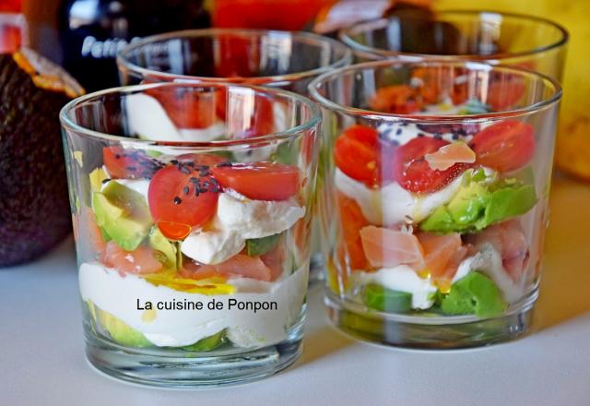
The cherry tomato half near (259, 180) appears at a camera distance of 52.7 centimeters.
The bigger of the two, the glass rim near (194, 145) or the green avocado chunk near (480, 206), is the glass rim.
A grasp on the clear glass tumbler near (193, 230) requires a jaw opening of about 7.7 centimeters.
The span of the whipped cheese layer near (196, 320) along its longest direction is 7.2 centimeters.
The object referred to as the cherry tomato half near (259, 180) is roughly 2.8 centimeters long.
